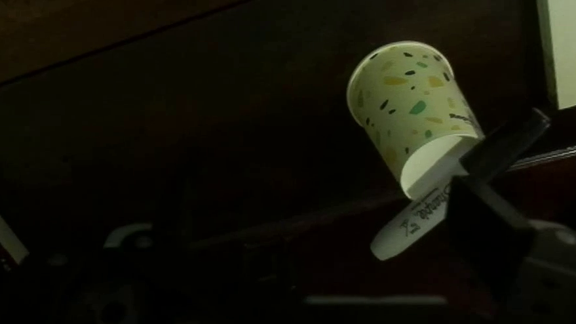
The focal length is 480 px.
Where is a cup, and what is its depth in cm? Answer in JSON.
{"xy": [407, 103], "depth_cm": 32.7}
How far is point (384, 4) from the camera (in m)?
0.36
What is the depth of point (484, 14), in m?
0.36
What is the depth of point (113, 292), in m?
0.11
